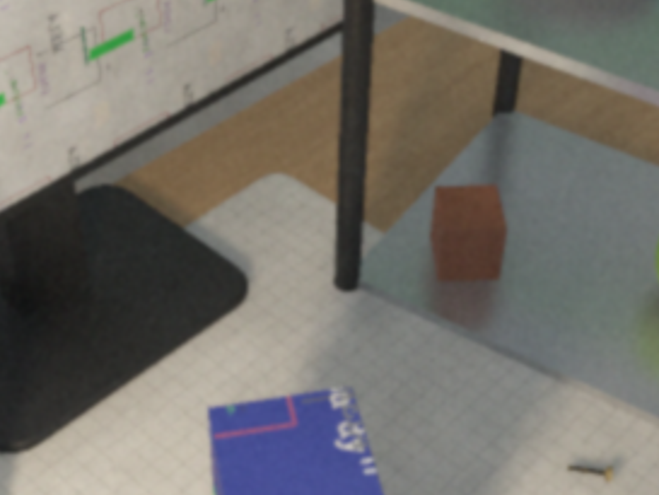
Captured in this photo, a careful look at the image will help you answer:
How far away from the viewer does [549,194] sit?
99.1cm

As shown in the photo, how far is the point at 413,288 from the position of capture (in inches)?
35.86

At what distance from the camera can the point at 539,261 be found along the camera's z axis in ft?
3.06

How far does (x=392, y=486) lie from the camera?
0.79m

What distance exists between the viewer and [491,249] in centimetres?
89.7

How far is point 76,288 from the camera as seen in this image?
90.2 cm

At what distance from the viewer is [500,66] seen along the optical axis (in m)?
1.04

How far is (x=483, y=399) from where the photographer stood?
84.7 cm
